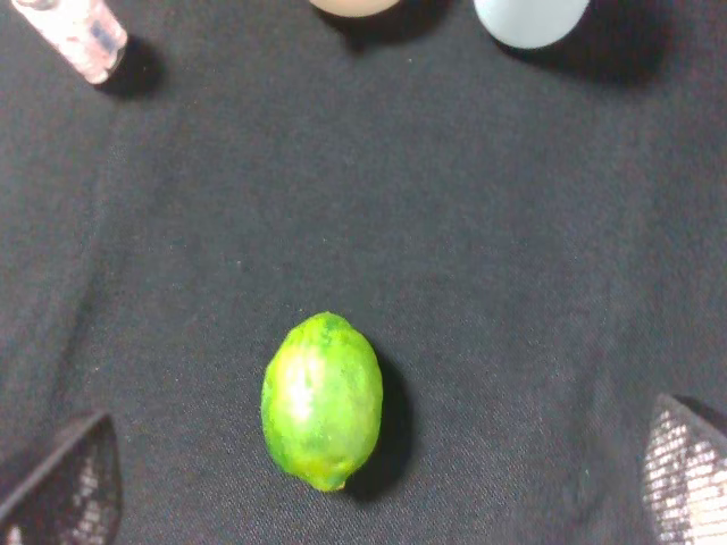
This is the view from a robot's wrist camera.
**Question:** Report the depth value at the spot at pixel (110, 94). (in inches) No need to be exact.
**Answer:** Somewhere near 17 in.

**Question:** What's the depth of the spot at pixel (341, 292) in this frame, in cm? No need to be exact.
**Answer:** 40 cm from the camera.

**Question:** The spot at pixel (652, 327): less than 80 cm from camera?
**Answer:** Yes

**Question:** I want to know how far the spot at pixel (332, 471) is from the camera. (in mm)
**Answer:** 340 mm.

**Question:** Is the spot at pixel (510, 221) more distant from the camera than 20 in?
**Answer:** No

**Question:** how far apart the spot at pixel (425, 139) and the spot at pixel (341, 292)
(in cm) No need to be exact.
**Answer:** Around 11 cm, point to point.

